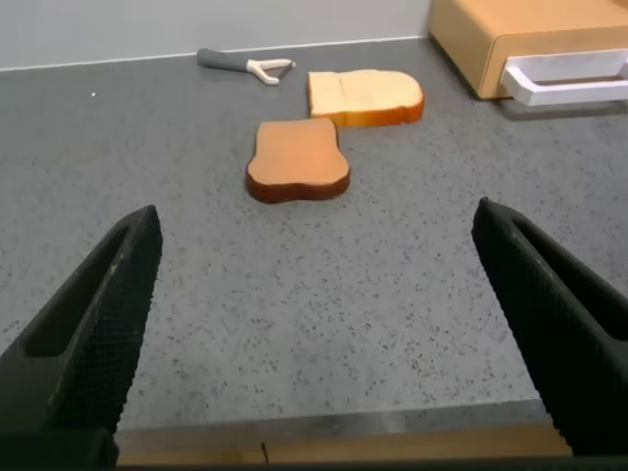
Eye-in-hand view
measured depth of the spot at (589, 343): 3.1in
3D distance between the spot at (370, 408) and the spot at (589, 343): 7.9in
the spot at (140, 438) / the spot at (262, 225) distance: 7.4in
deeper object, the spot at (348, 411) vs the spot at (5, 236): the spot at (5, 236)
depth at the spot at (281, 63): 23.1in
